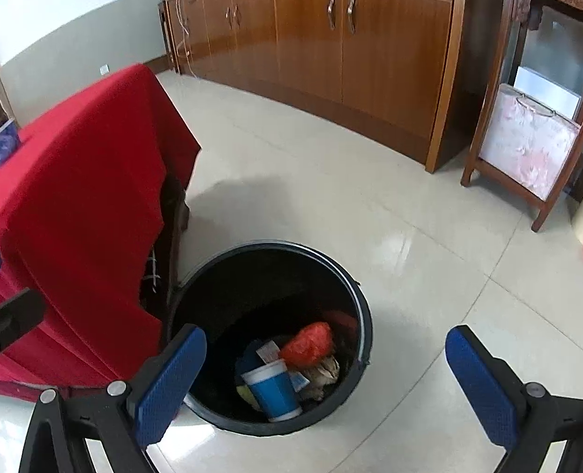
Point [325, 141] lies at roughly 101 centimetres from the camera.
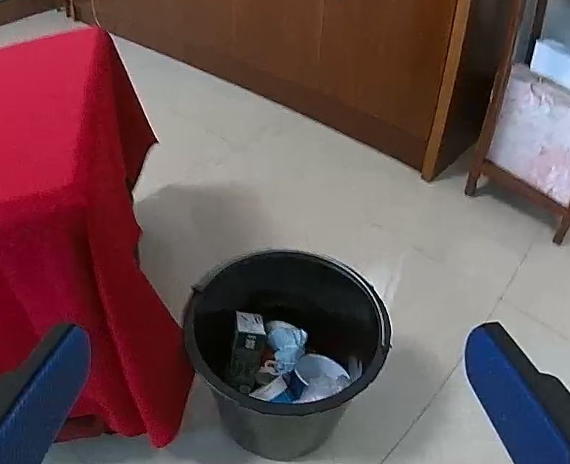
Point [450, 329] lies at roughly 81 centimetres from the camera.
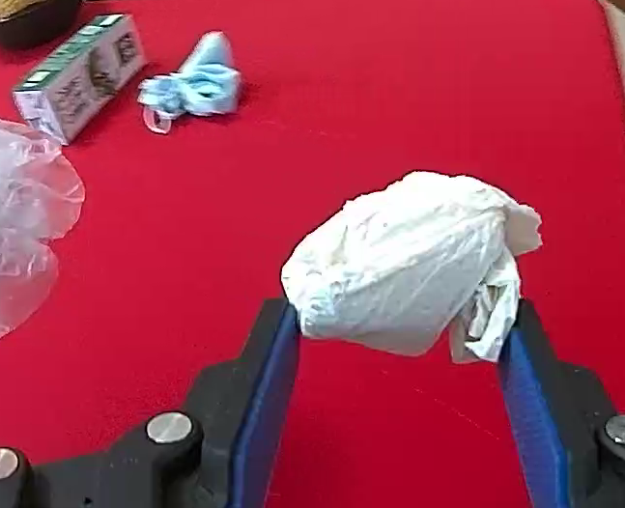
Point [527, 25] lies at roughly 46 centimetres from the camera.
